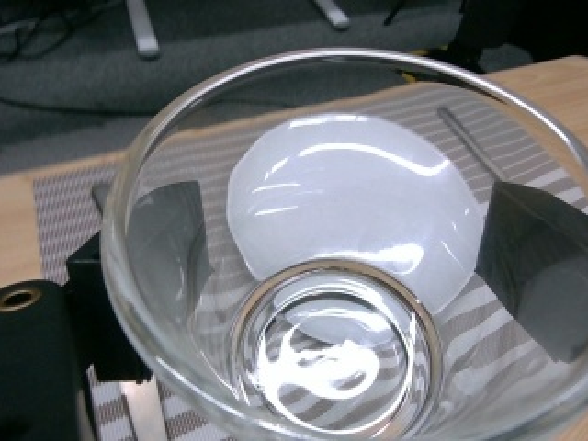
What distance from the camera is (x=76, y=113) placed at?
52.81 inches

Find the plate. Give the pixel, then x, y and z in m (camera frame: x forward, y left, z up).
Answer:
[344,184], at (0.161, -0.021, 0.015)

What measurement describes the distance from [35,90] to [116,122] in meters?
0.31

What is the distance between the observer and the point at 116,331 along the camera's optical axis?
0.08 meters

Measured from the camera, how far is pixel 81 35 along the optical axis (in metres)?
1.55

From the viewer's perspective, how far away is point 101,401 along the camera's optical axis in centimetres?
24.1

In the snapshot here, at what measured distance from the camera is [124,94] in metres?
1.39

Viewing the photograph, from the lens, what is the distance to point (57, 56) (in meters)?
1.48

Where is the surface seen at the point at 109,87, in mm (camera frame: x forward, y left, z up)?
(1411, 634, 459)

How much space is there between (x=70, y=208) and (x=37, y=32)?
161.7 cm

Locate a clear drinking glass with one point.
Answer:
(362, 366)

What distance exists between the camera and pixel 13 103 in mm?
1343

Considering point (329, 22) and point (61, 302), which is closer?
point (61, 302)

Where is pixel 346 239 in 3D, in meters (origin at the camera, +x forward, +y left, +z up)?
(0.160, -0.021, -0.008)

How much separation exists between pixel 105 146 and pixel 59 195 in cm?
104.7

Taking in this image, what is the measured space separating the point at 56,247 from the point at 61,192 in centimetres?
5.1

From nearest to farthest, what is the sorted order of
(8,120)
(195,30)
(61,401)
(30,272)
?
(61,401) → (30,272) → (8,120) → (195,30)

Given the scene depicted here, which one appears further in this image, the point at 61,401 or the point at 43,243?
the point at 43,243

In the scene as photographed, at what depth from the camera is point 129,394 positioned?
24.5cm
